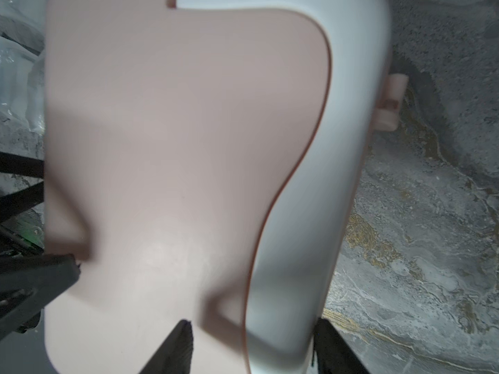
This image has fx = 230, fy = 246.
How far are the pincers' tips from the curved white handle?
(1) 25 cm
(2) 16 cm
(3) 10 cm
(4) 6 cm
(3) 10 cm
